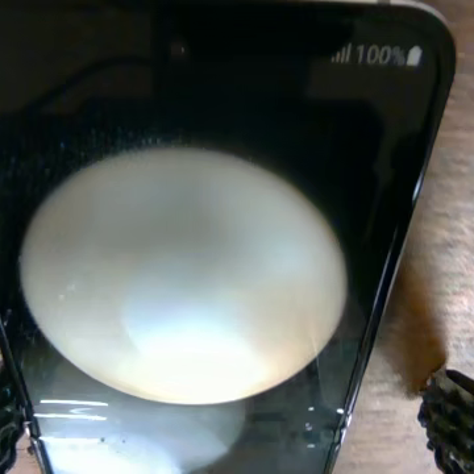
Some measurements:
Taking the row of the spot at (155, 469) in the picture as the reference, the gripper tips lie above it.
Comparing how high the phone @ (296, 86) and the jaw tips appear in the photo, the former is higher.
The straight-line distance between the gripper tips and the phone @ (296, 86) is 0.07 m.
